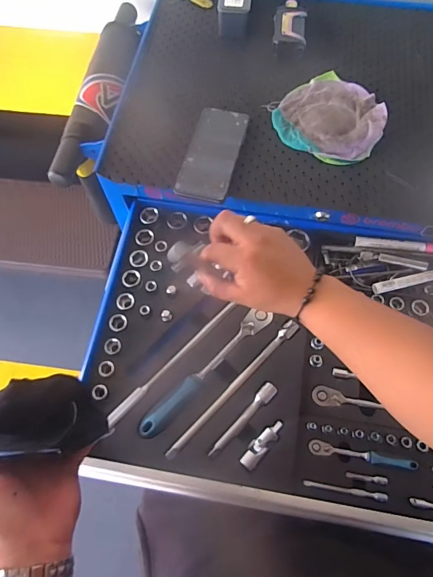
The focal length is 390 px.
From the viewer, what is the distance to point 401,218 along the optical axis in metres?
0.540

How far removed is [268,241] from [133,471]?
307mm

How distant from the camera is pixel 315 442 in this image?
49.2 cm

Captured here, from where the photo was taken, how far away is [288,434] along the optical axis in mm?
498

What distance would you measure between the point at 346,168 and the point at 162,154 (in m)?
0.270

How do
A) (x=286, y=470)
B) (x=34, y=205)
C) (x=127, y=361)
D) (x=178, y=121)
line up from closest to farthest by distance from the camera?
(x=286, y=470) < (x=127, y=361) < (x=178, y=121) < (x=34, y=205)

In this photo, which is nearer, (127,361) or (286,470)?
(286,470)

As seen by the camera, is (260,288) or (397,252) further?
(397,252)

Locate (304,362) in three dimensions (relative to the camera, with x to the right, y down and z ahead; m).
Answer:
(0.122, 0.101, 0.537)

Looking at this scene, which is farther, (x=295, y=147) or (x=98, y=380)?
(x=295, y=147)

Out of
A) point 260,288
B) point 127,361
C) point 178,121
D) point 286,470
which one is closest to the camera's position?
point 260,288

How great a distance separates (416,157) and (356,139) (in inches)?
3.77

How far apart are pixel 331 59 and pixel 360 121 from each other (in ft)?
0.484

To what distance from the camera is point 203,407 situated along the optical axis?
0.519 m

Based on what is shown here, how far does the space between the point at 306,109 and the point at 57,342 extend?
1269mm

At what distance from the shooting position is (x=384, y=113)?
56.3 centimetres

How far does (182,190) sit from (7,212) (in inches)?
36.99

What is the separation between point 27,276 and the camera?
142.6cm

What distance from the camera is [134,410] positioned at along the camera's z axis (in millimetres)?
515

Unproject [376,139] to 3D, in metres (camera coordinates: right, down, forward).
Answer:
(0.229, -0.214, 0.561)

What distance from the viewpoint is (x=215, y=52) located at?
0.666m

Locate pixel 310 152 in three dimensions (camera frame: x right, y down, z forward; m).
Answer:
(0.138, -0.199, 0.570)

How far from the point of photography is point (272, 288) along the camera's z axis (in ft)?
1.316
